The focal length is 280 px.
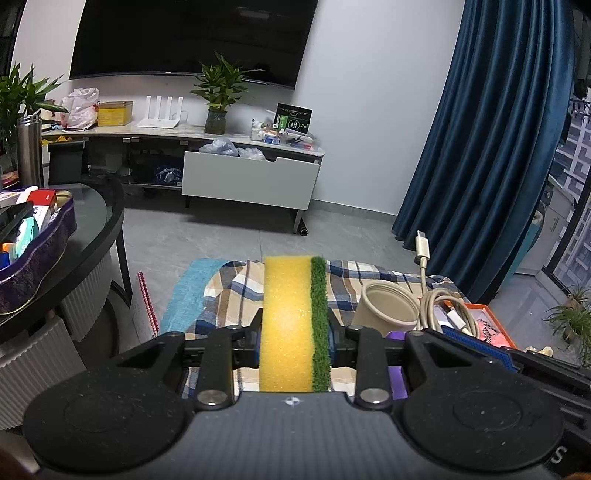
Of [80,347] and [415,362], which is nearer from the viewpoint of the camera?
[415,362]

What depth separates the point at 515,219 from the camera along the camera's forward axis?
2.832 ft

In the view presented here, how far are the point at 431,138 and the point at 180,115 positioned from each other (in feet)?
4.96

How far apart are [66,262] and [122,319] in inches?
20.55

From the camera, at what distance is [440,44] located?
121.1 centimetres

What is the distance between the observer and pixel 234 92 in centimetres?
116.4

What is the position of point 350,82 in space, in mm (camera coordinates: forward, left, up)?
(1389, -342, 1019)

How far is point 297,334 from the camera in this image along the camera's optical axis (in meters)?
0.11

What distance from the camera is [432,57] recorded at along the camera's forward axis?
1.27 metres

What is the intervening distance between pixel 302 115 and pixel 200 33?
2.521 feet

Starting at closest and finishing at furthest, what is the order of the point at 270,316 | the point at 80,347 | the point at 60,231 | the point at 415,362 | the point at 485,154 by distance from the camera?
the point at 415,362 → the point at 270,316 → the point at 60,231 → the point at 80,347 → the point at 485,154

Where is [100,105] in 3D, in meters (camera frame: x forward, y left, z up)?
(1.064, 1.057, 0.808)

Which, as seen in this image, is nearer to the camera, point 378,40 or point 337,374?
point 337,374

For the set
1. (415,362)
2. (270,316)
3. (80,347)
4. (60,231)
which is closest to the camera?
(415,362)

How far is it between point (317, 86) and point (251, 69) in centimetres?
39.9

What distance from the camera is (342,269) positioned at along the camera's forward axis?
1.800 ft

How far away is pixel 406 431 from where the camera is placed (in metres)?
0.05

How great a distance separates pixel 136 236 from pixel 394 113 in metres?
1.65

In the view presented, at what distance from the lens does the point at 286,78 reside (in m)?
1.30

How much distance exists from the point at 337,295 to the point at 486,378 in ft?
1.45

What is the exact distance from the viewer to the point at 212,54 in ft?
3.79

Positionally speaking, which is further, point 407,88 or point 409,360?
point 407,88

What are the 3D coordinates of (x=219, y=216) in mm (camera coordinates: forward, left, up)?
(1474, 406, 198)
